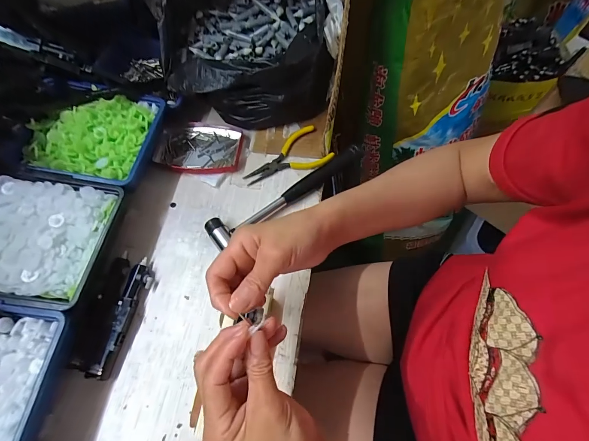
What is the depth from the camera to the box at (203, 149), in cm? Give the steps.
Edge pixels: (157, 144), (241, 153)
Real size parallel to the image plane ≈ 12.3 cm
Size in pixels = √((241 - 157)² + (153 - 144)²) = 84 px
Focal length ≈ 300 px
Depth = focal length × real size / size in pixels = 300 × 12.3 / 84 = 43.9 cm
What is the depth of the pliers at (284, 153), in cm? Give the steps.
Edge pixels: (243, 179), (314, 126)
Real size parallel to the image plane ≈ 12.4 cm
Size in pixels = √((314 - 243)² + (179 - 126)²) = 89 px
Depth = focal length × real size / size in pixels = 300 × 12.4 / 89 = 41.8 cm
